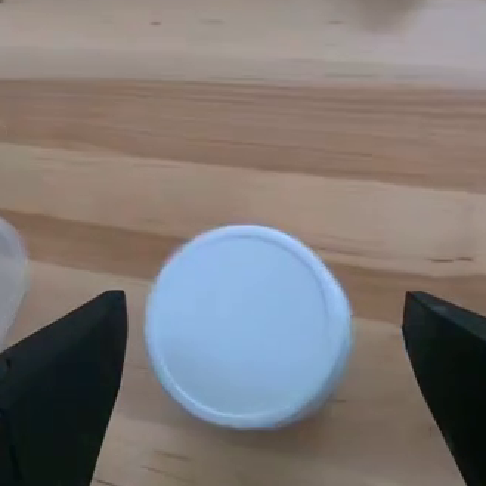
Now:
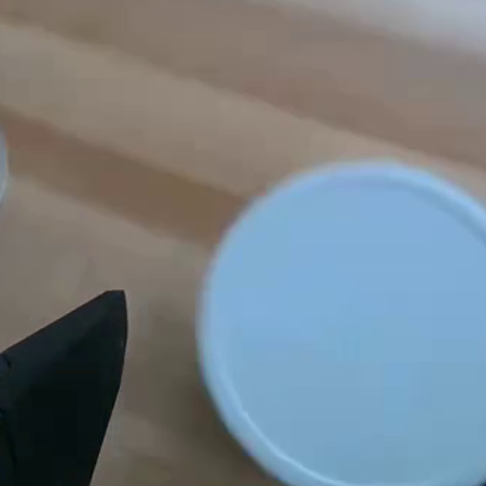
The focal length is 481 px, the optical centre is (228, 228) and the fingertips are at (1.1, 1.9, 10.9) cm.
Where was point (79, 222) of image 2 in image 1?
[87, 284]
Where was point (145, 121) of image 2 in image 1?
[121, 197]
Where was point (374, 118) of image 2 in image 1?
[295, 157]
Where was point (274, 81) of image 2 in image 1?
[212, 146]
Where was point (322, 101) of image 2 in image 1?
[253, 152]
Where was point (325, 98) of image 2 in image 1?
[255, 149]
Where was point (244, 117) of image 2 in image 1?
[195, 178]
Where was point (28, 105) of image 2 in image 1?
[33, 203]
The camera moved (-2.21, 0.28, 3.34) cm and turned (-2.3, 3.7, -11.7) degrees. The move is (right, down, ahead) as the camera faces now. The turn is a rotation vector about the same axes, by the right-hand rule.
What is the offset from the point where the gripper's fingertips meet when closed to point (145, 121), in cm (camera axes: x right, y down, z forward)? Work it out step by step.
Match in image 1: (121, 197)
Lens distortion: small
With the camera's turn undone = (121, 197) rotated by (2.3, -3.7, 11.7) degrees = (98, 152)
Shift in x = 98 - 145 = -47 px
Pixels from centre = 98 - 228 = -130 px
Depth = (focal length * move right - pixels from centre * move ahead) / shift = (481 * (-2.21) - (-130) * 3.34) / (-47) = (-1063.01 - (-434.2)) / (-47) = -628.81 / (-47) = 13.4 cm
Right of the camera = (x - centre x) * depth / focal length = (145 - 228) * 13.4 / 481 = -2.3 cm
Down from the camera = (y - centre y) * depth / focal length = (121 - 228) * 13.4 / 481 = -3.0 cm
From the fingertips = (right, down, depth) - fingertips = (-2.3, -3.0, 13.4) - (1.1, 1.9, 10.9) = (-3.4, -4.9, 2.5) cm
Between the fingers? no
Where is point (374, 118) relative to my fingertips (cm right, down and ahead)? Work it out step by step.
Match in image 1: (295, 157)
Lens distortion: small
With the camera's turn undone = (295, 157) rotated by (2.3, -3.7, 11.7) degrees = (279, 150)
Shift in x = 279 - 374 = -95 px
Pixels from centre = 279 - 228 = 51 px
Depth = (focal length * move right - pixels from centre * move ahead) / shift = (481 * (-2.21) - 51 * 3.34) / (-95) = (-1063.01 - 170.34) / (-95) = -1233.35 / (-95) = 13.0 cm
Right of the camera = (x - centre x) * depth / focal length = (374 - 228) * 13.0 / 481 = 3.9 cm
Down from the camera = (y - centre y) * depth / focal length = (118 - 228) * 13.0 / 481 = -3.0 cm
From the fingertips = (right, down, depth) - fingertips = (3.9, -3.0, 13.0) - (1.1, 1.9, 10.9) = (2.8, -4.9, 2.1) cm
Between the fingers? no
